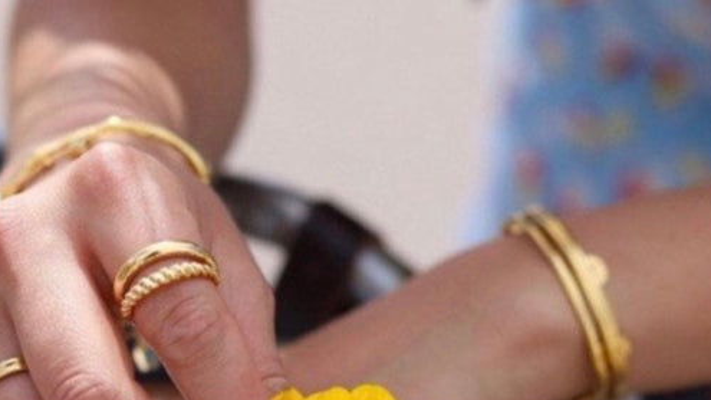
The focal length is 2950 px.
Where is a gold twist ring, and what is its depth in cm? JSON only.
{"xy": [165, 281], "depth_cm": 68.5}
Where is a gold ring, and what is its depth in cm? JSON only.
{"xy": [155, 258], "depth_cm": 69.0}
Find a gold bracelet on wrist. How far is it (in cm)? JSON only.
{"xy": [86, 143], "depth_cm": 80.3}
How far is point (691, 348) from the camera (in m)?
0.823
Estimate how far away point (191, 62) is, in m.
0.931
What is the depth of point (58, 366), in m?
0.686
